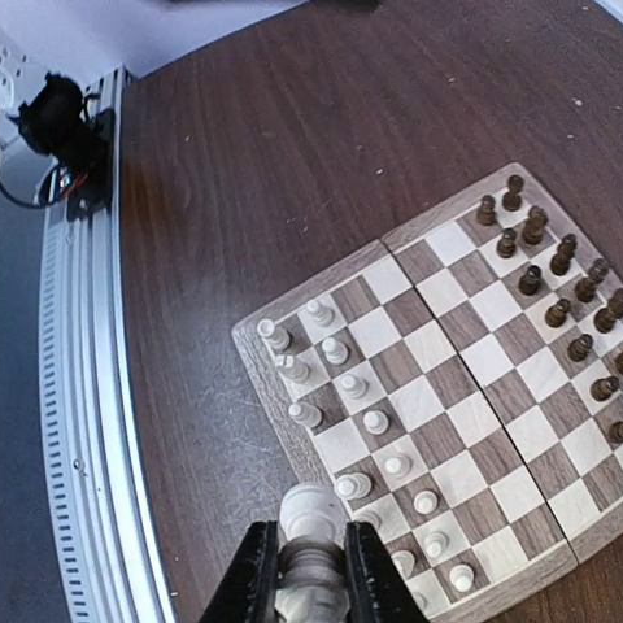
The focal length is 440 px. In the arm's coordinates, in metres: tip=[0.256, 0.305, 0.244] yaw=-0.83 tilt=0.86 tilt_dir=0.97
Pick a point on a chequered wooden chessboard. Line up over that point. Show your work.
Chequered wooden chessboard: pixel (500, 427)
Going straight down, the gripper lands at: (311, 544)
Offset right in the image ~ 0.079 m
Offset up in the image ~ 0.047 m
Image right, in the arm's axes = (cos(yaw), sin(yaw)) = (cos(-0.83), sin(-0.83)) = (0.675, -0.738)
Image up, in the arm's axes = (-sin(yaw), cos(yaw)) = (0.738, 0.675)
Move = offset right * image right + offset up * image up = 0.079 * (0.675, -0.738) + 0.047 * (0.738, 0.675) = (0.088, -0.027) m
Goal = tip + move = (0.256, 0.305) + (0.088, -0.027) = (0.344, 0.278) m
Distance to move = sqrt(0.088**2 + (-0.027)**2) = 0.092 m
Already lined up (within 0.02 m)? 0.092 >= 0.02, so no
